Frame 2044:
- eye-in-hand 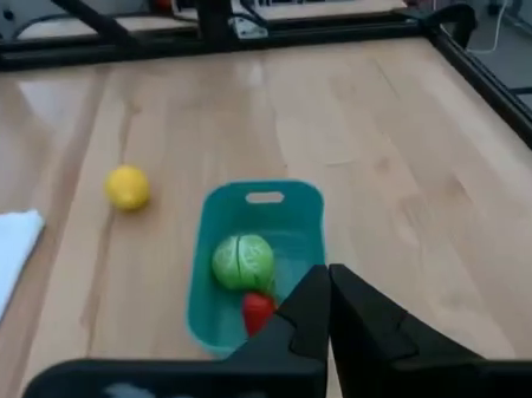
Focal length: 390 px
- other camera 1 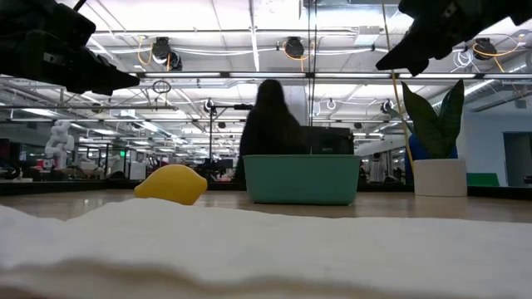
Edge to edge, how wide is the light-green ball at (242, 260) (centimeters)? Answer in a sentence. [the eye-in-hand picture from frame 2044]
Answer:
The estimated width of the light-green ball at (242, 260) is 5.1 centimetres.
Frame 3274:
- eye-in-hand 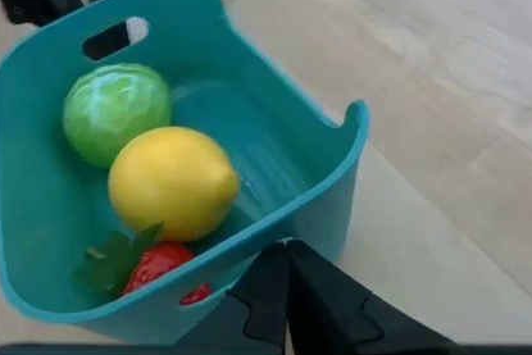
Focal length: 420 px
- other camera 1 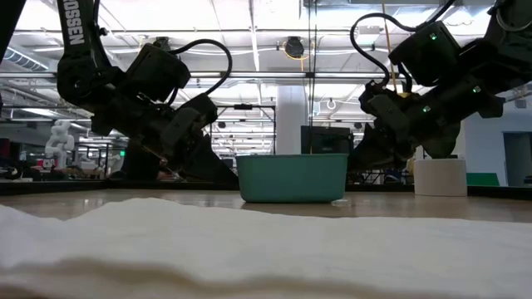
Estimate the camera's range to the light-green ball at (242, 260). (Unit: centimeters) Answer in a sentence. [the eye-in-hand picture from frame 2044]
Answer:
Measured from the camera, the light-green ball at (242, 260) is 30.5 centimetres away.
